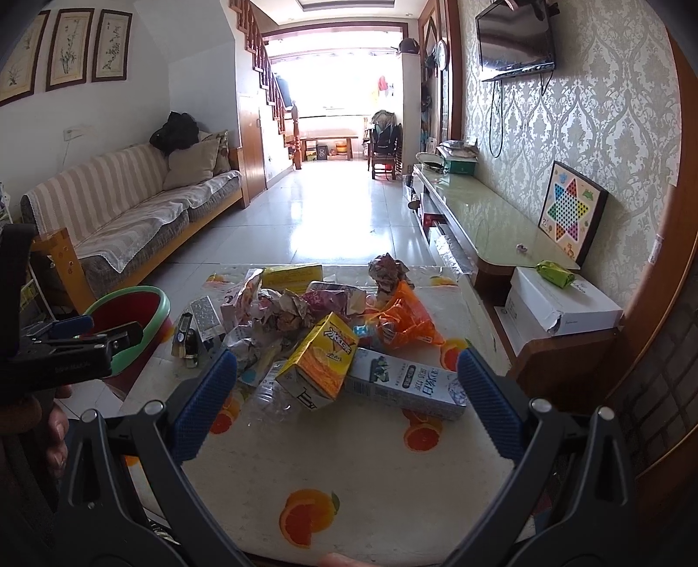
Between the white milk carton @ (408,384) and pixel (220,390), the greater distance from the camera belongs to the white milk carton @ (408,384).
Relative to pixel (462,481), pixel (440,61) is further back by 1489 mm.
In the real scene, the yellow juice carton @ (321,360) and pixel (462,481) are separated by 209 mm, point to point.
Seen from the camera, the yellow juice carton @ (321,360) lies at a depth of 271 mm.
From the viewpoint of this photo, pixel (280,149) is 3317 mm away.
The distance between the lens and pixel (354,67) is 3257 mm.
